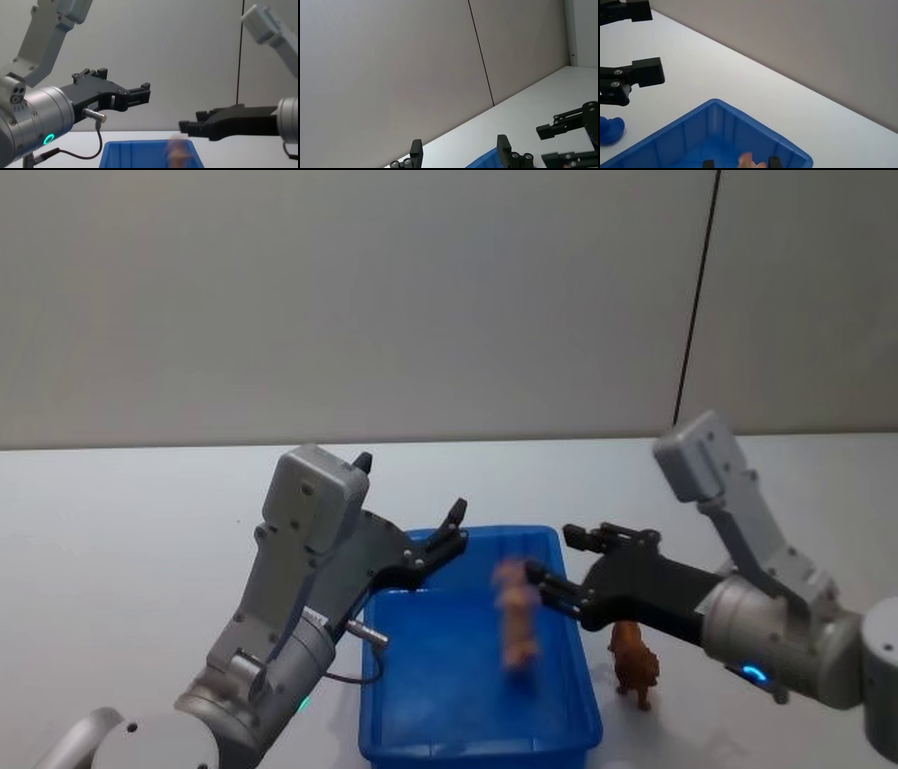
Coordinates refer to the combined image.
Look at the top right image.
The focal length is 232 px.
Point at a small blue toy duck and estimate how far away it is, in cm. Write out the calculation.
Position in the image: (606, 129)
Edge pixels: (605, 146), (606, 118)
Size in the image = √((606 - 605)² + (146 - 118)²) = 28 px
Physical size ≈ 4.6 cm
Depth = focal length · physical size / size in the image = 232 · 4.6 / 28 = 38.1 cm
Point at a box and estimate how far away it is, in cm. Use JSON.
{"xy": [718, 106], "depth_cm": 35.6}
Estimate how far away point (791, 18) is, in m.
0.491
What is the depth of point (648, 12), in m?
0.204
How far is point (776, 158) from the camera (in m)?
0.170
